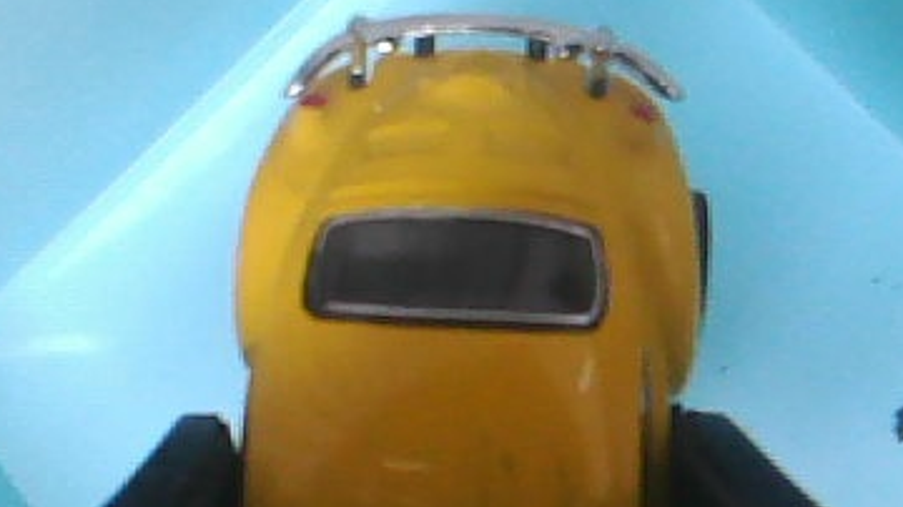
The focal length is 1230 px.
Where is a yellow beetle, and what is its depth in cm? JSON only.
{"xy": [475, 252], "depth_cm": 10.1}
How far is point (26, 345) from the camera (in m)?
0.318
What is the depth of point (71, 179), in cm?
31.2
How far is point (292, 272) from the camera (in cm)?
10.4
